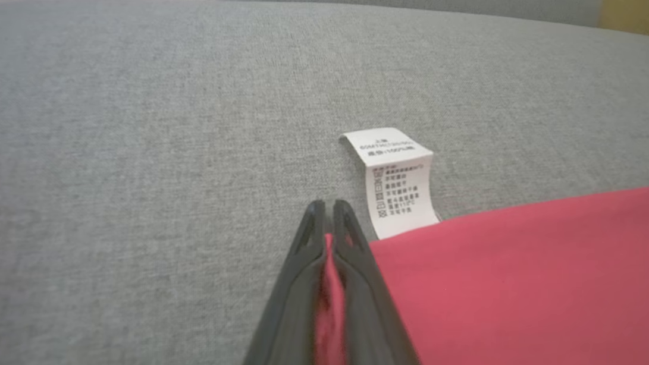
<question>Depth to the point at 257,201, please.</question>
<answer>10.5 cm</answer>
<question>is the point at 623,345 nearer to camera compared to the point at 331,53
Yes or no?</question>
<answer>yes</answer>
<question>The point at 623,345 to the point at 331,53, how far?</question>
<answer>17.2 cm</answer>
<question>What's the range from the camera to the point at 186,246?</question>
<answer>9.4 cm</answer>
<question>For the point at 102,239 and the point at 38,93, which is farther from the camera?</question>
<answer>the point at 38,93</answer>
